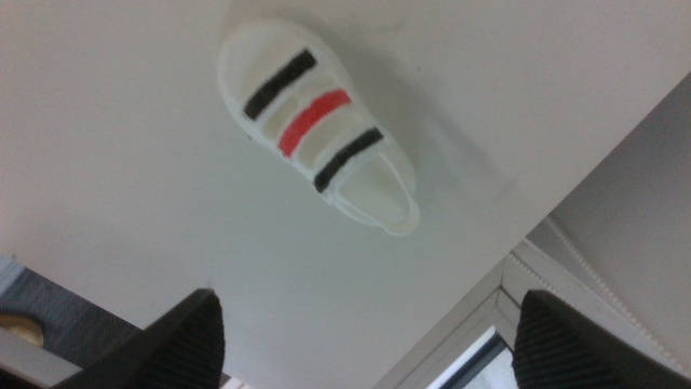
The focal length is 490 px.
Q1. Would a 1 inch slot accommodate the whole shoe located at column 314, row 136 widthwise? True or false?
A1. false

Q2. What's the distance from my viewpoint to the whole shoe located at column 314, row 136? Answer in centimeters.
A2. 22 centimeters

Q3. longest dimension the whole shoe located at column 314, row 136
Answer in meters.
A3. 0.13 meters

